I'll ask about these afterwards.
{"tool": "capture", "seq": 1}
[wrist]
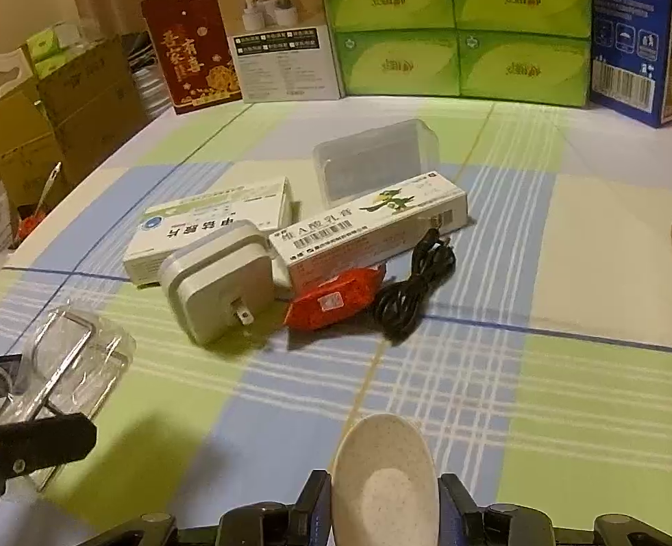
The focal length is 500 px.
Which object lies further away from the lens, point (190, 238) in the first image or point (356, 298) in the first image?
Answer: point (190, 238) in the first image
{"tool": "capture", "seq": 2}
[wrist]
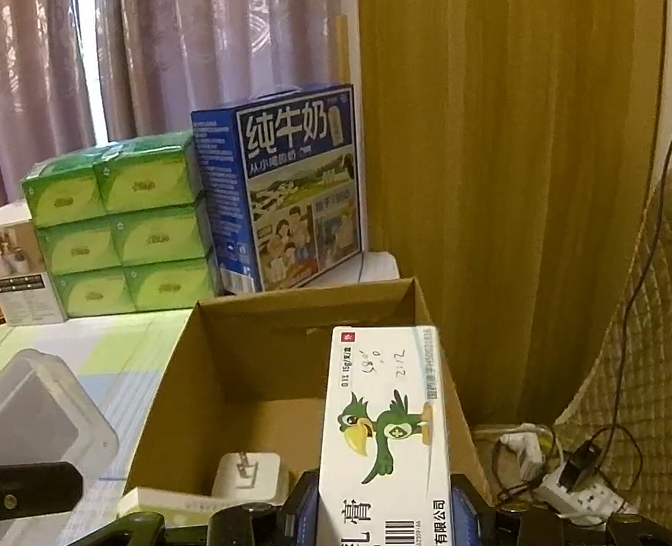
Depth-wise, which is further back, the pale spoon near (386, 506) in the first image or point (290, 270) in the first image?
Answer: point (290, 270) in the first image
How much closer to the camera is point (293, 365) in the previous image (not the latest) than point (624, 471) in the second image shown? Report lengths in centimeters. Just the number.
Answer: 42.4
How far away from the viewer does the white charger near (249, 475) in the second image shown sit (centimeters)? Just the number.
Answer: 40.5
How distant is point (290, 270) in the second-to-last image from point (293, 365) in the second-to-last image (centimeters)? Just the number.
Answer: 5.9
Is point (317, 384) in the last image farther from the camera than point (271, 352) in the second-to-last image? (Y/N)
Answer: Y
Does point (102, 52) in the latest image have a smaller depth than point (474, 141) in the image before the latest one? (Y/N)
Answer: N
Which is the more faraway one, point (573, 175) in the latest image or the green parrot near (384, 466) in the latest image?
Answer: point (573, 175) in the latest image
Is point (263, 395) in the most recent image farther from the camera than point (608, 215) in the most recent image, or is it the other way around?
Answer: point (608, 215) in the most recent image
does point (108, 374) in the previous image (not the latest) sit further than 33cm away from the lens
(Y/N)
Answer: N
